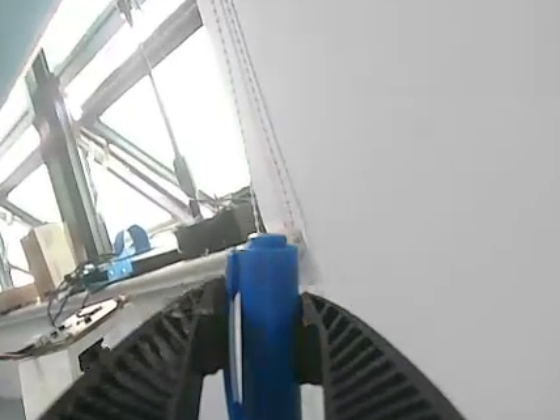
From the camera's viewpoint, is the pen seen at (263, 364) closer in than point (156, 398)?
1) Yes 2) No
2) No

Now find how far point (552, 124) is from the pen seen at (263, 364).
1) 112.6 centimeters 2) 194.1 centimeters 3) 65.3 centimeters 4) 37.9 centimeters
4) 37.9 centimeters

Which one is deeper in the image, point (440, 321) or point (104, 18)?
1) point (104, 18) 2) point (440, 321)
1) point (104, 18)

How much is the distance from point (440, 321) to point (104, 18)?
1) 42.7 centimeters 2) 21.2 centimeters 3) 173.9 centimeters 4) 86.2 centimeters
4) 86.2 centimeters

